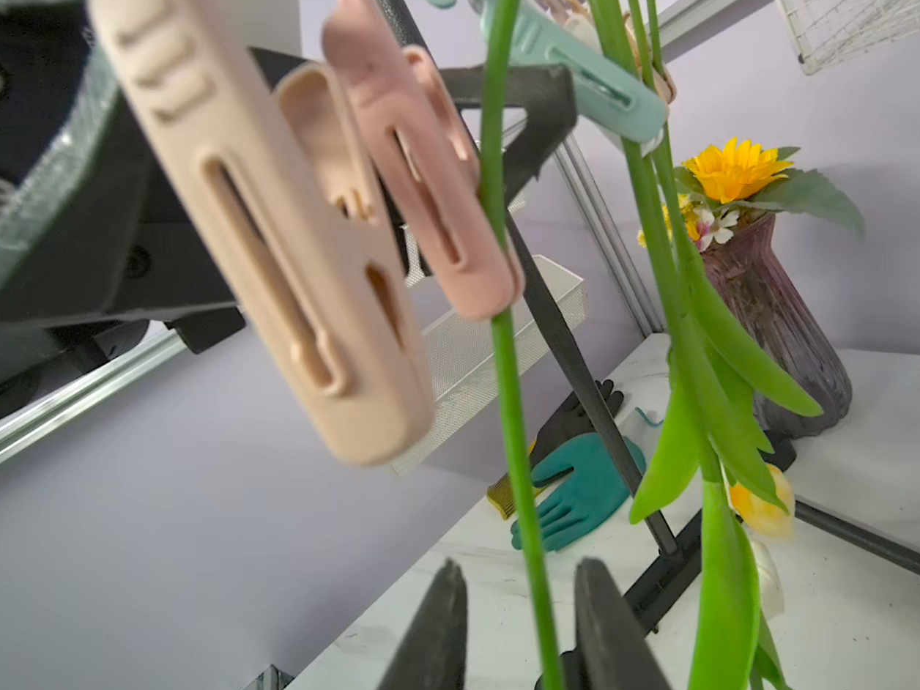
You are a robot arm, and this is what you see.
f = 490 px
To put the purple vase at the image centre by turning the camera, should the camera turn right or left? -> right
Swiping the purple vase toward the gripper: right or left, from the camera's view? -> left
Which way should the flower located at (737, 169) slide to reach the nearer side edge of the photo, right or left? -> right
